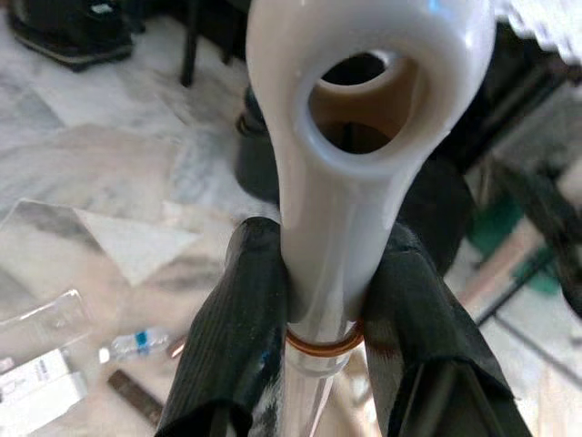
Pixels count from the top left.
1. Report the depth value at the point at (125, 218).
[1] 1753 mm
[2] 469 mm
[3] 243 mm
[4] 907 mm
4
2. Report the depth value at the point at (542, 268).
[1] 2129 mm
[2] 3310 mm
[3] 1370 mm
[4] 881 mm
4
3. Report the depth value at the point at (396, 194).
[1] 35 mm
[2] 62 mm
2
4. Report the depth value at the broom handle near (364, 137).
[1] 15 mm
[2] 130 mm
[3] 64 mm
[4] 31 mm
3
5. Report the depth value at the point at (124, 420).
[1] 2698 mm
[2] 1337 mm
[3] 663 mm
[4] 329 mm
3
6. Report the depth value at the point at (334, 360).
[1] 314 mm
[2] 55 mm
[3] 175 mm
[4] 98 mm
4
